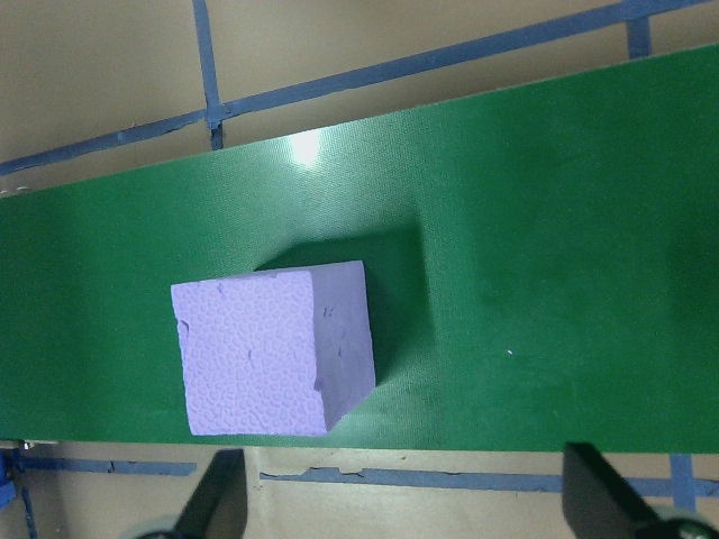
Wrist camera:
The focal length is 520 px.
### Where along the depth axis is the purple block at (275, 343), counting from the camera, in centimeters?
The purple block at (275, 343) appears at a camera distance of 18.0 cm.

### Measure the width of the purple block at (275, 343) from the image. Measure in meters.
A grasp on the purple block at (275, 343) requires a jaw opening of about 0.079 m.

